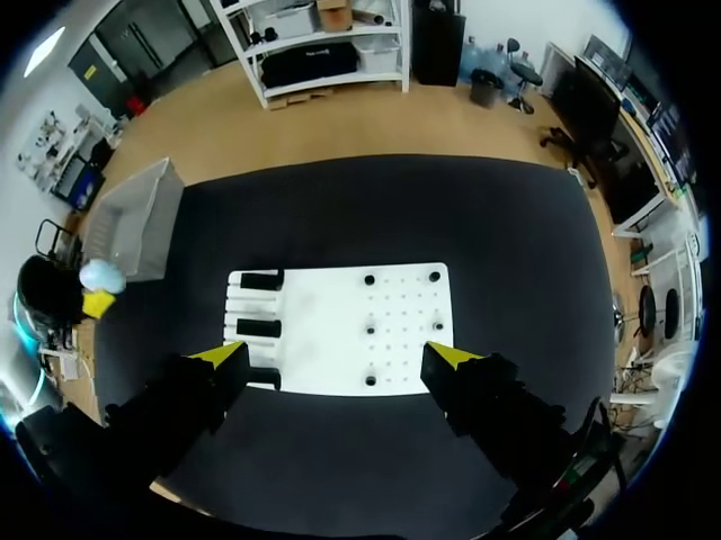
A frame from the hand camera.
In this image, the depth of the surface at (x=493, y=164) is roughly 32.6 centimetres.
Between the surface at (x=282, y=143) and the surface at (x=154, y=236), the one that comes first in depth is the surface at (x=154, y=236).
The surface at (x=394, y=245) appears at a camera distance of 30.5 centimetres.
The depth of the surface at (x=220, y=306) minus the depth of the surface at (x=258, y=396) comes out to 4.6 centimetres.
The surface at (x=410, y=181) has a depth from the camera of 33.3 centimetres.
